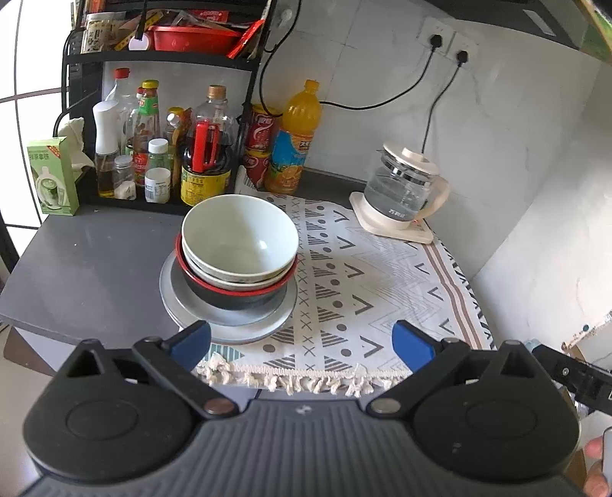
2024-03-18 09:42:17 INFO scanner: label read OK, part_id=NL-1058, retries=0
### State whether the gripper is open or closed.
The gripper is open.

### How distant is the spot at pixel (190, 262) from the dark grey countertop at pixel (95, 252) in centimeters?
The real-world distance between the dark grey countertop at pixel (95, 252) and the spot at pixel (190, 262) is approximately 25.1 centimetres.

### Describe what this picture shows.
A black gripper with blue fingertips faces a kitchen counter holding stacked bowls, a glass kettle on a patterned cloth, and a black rack of bottles and condiments.

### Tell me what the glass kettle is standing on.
The glass kettle is standing on a white base.

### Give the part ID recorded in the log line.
The recorded part ID is NL-1058.

